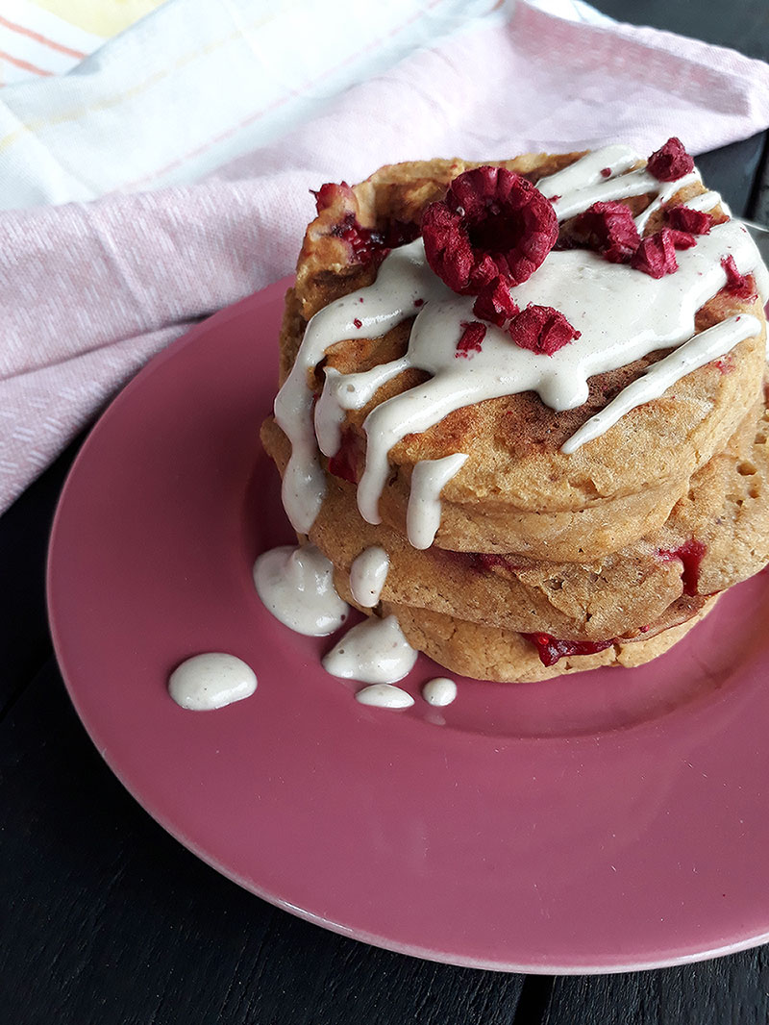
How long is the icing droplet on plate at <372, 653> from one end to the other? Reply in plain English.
It comes to about 1.8 centimeters.
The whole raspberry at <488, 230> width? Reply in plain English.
My estimate is 2.2 centimeters.
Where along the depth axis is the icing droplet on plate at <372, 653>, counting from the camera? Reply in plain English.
Estimated at 27.7 centimeters.
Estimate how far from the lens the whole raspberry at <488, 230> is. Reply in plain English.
Roughly 25.5 centimeters from the viewpoint.
